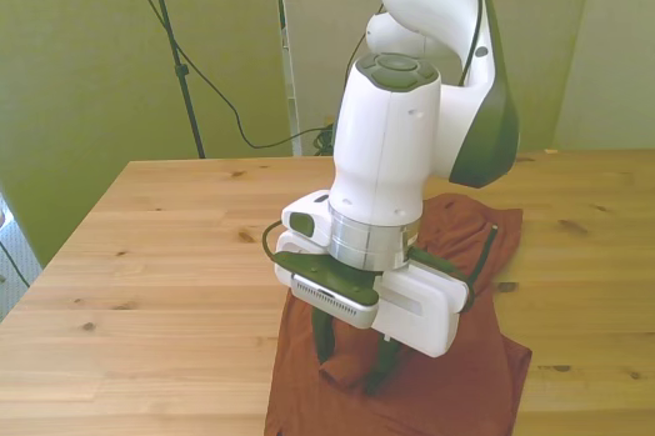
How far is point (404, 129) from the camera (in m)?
0.387
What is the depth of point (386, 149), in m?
0.392
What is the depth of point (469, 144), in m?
0.465
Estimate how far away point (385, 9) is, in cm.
62.9
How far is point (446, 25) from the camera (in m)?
0.582
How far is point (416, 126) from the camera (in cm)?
38.9
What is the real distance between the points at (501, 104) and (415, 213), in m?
0.139
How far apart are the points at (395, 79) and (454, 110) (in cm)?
10.6
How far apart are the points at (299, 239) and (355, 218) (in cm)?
8.6
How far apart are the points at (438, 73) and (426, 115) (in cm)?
4.1
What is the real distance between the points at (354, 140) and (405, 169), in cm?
4.8
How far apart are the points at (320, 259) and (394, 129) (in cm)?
17.4
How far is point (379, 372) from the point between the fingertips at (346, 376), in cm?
5.9
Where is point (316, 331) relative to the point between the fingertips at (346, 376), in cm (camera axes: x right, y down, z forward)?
-3.3, -5.4, -1.2
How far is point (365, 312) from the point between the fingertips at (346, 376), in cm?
11.3
